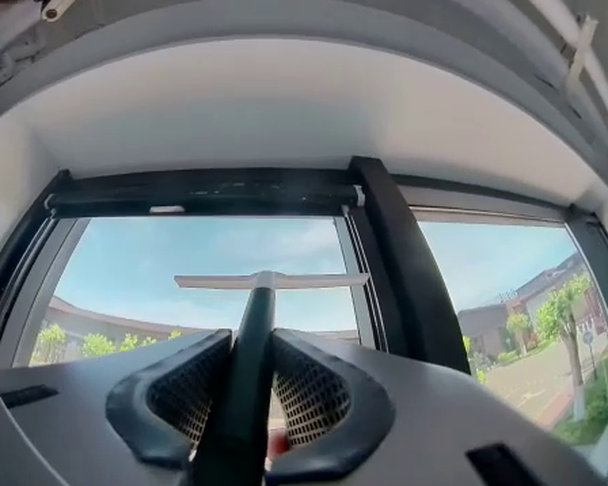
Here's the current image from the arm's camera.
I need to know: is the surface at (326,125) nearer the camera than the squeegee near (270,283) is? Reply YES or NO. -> NO
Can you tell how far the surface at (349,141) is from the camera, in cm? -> 47.5 cm.
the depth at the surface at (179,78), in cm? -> It's 27.9 cm away.
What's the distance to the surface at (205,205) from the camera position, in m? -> 0.382 m or so.
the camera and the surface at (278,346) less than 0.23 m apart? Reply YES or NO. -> YES
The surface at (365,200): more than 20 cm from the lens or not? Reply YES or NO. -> YES
